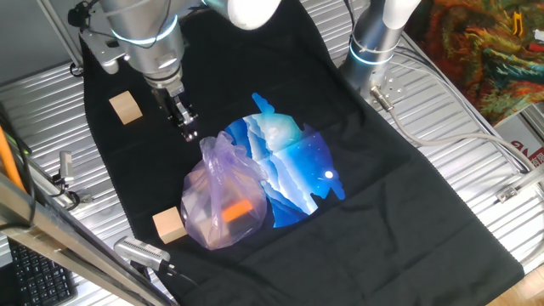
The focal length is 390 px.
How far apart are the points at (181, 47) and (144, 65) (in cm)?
6.7
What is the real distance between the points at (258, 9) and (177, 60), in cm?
18.1
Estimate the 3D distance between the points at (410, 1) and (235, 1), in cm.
55.3
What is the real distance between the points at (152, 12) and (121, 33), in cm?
6.2
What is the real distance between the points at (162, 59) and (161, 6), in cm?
9.6
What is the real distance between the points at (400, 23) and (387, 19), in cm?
4.8
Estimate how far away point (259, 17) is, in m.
0.549
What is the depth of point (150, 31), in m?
0.564
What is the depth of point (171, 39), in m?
0.604
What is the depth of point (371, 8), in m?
0.957
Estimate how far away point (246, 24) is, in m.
0.546
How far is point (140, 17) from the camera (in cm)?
53.7
